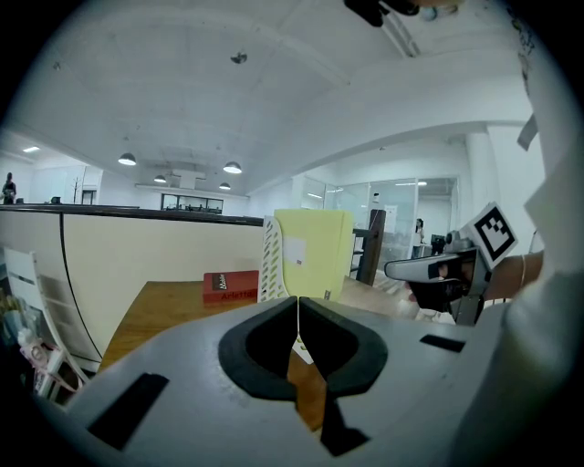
**If you measured from the camera, would the point at 274,112 or the folder at 314,252 be closer?
(A) the point at 274,112
(B) the folder at 314,252**
B

**How far away does the point at 179,296 sit from the point where this was shot?
(A) 0.20 m
(B) 0.37 m**
B

**Please determine how far apart the point at 179,296 and the folder at 314,252 are.
(A) 0.14 m
(B) 0.89 m
(C) 0.49 m
(D) 0.26 m**
C

**i need the depth for the point at 251,285
(A) 0.79 m
(B) 2.01 m
(C) 0.49 m
(D) 1.26 m**
C

**Please tell me the depth of the point at 223,212 as seen from the camera.
(A) 2.44 m
(B) 5.33 m**
B

**Tell me the distance between the point at 251,285 and the point at 238,149.
(A) 4.75 m
(B) 2.43 m**
A

**What's the z-distance of the point at 238,149 from the camera?
(A) 2.47 m
(B) 6.12 m
(C) 3.89 m**
C

**Tell me the distance from the viewpoint to the point at 370,168.
(A) 3.34 m
(B) 6.77 m**
A

